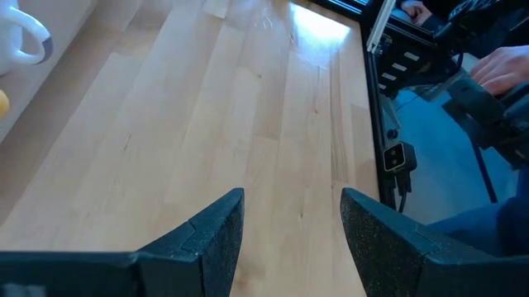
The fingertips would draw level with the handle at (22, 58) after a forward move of 18.6 centimeters.
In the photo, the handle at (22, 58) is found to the left of the gripper.
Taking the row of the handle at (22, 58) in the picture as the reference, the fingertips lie below it.
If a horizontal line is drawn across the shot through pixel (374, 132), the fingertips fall below it.
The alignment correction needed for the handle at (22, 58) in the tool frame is 25.7 centimeters left and 5.3 centimeters up.
